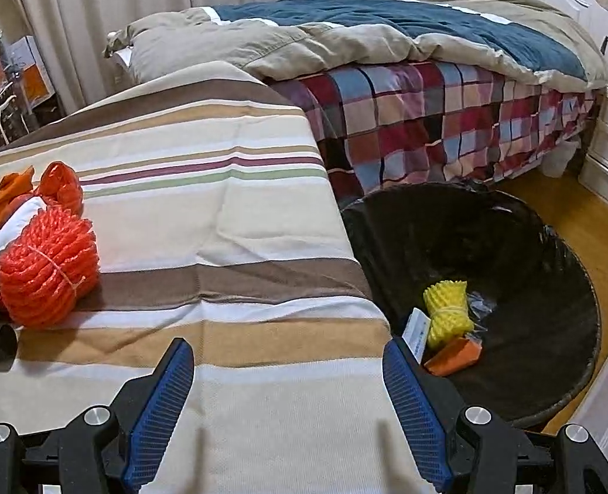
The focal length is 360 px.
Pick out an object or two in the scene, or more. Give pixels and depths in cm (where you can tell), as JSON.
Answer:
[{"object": "plaid cover", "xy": [435, 110], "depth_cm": 66.5}, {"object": "black-lined bin", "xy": [552, 239], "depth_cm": 31.0}, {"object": "yellow foam net", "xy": [446, 316]}]

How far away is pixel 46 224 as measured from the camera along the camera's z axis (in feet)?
0.552

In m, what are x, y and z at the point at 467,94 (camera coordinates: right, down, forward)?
(0.365, -0.339, 0.696)

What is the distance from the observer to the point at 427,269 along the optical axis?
413 mm

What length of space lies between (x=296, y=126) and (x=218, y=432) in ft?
0.917

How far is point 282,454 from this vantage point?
0.121 metres

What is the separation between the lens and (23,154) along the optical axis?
0.356 meters

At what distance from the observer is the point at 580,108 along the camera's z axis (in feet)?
3.644

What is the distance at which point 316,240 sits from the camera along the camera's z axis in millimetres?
205

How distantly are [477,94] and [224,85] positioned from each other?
2.040 ft

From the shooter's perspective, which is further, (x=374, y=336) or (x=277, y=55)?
(x=277, y=55)

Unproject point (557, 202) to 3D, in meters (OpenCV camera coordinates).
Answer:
(1.091, -0.197, 1.270)

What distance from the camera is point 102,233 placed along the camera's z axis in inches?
8.89

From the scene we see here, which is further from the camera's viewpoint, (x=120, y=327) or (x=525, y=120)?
(x=525, y=120)

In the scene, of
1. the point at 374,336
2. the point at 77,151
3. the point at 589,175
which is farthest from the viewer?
the point at 589,175

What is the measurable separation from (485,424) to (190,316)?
14.2 cm

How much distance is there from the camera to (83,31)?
138.6cm

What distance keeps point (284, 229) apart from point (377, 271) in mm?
179
